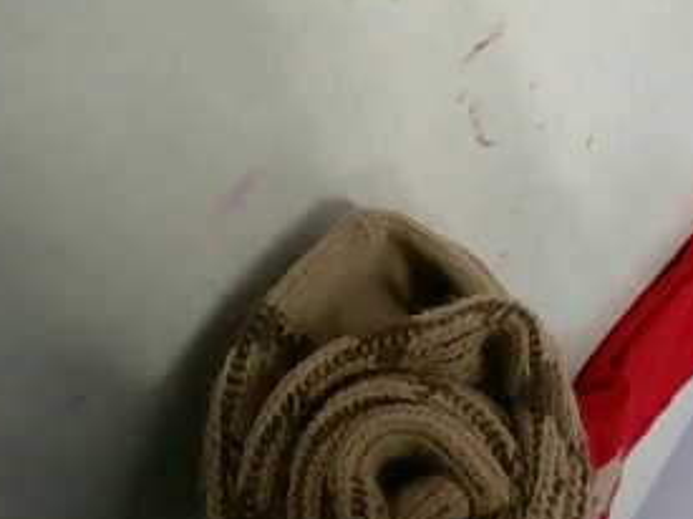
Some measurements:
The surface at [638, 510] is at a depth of 0.61 m.
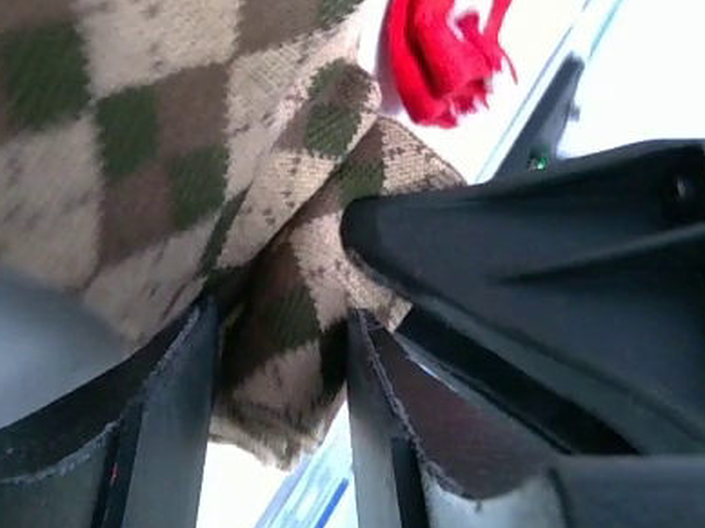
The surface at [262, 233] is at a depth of 0.14 m.
